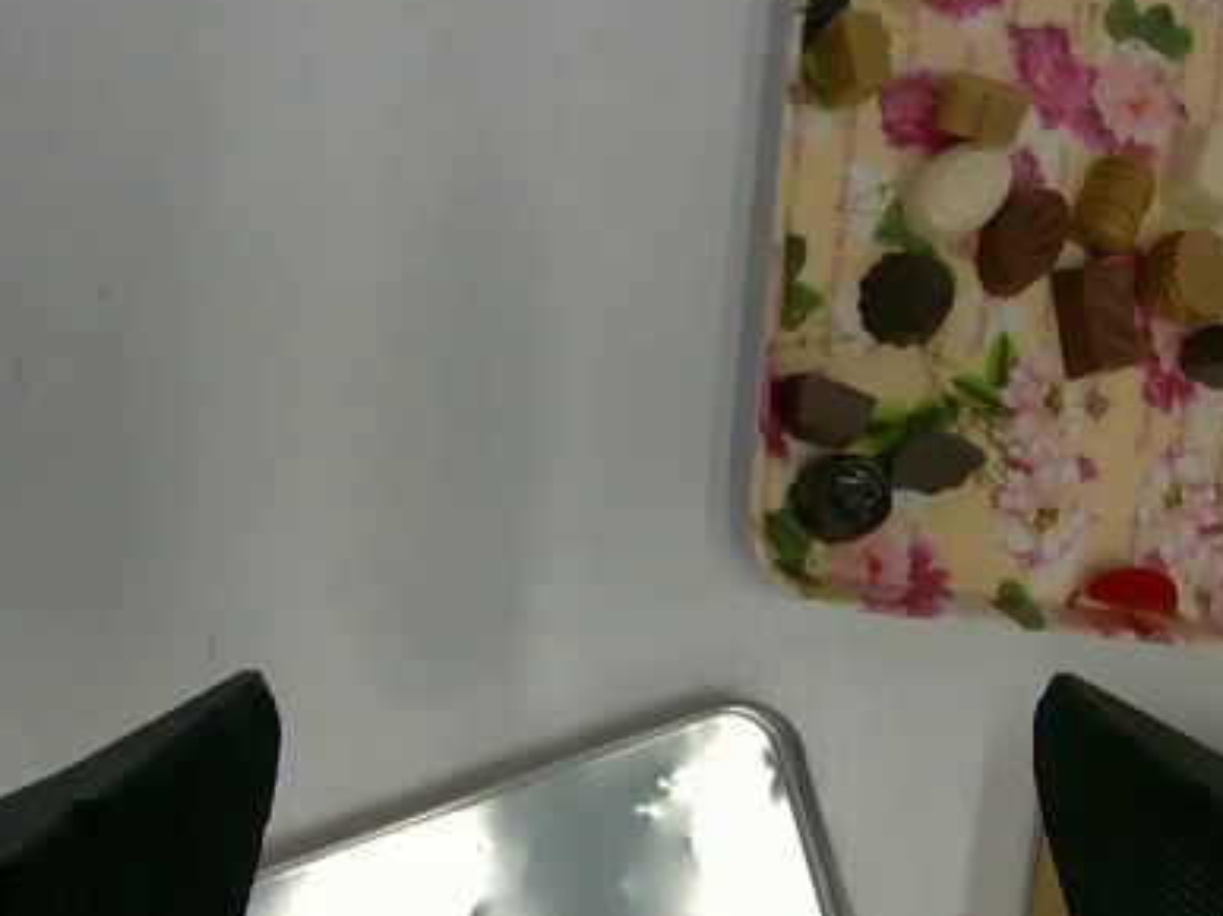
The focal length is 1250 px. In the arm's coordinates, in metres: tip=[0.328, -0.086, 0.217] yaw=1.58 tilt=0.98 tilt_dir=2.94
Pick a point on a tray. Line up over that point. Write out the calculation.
Tray: pixel (993, 513)
Where the gripper would land: (432, 683)
Gap right in the picture ≈ 0.174 m
Gap up in the picture ≈ 0.053 m
Picture right, in the arm's axes = (cos(yaw), sin(yaw)) = (cos(1.58), sin(1.58)) = (-0.009, 1.000)
Picture up, in the arm's axes = (-sin(yaw), cos(yaw)) = (-1.000, -0.009)
Move = gap right * picture right + gap up * picture up = 0.174 * (-0.009, 1.000) + 0.053 * (-1.000, -0.009) = (-0.055, 0.174) m
Target = tip + move = (0.328, -0.086) + (-0.055, 0.174) = (0.273, 0.088) m
Length of the move = sqrt((-0.055)^2 + 0.174^2) = 0.182 m
Lined up before the move (within 0.02 m)? 0.182 >= 0.02, so no
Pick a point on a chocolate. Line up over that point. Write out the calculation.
Chocolate: pixel (1028, 238)
Where the gripper would land: (432, 683)
Gap right in the picture ≈ 0.177 m
Gap up in the picture ≈ 0.136 m
Picture right, in the arm's axes = (cos(yaw), sin(yaw)) = (cos(1.58), sin(1.58)) = (-0.009, 1.000)
Picture up, in the arm's axes = (-sin(yaw), cos(yaw)) = (-1.000, -0.009)
Move = gap right * picture right + gap up * picture up = 0.177 * (-0.009, 1.000) + 0.136 * (-1.000, -0.009) = (-0.138, 0.176) m
Target = tip + move = (0.328, -0.086) + (-0.138, 0.176) = (0.190, 0.090) m
Length of the move = sqrt((-0.138)^2 + 0.176^2) = 0.224 m
Lined up before the move (within 0.02 m)? 0.224 >= 0.02, so no
